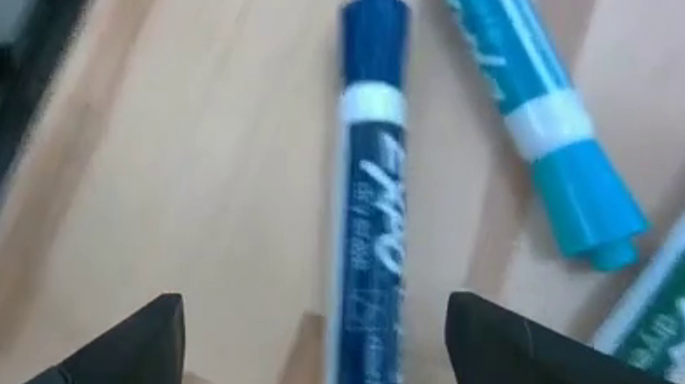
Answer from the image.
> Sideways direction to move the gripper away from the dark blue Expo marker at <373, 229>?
Left.
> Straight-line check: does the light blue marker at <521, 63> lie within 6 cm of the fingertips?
Nope.
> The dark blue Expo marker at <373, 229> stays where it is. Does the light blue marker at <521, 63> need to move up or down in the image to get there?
Down.
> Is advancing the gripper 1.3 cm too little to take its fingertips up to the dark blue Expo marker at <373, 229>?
Yep.
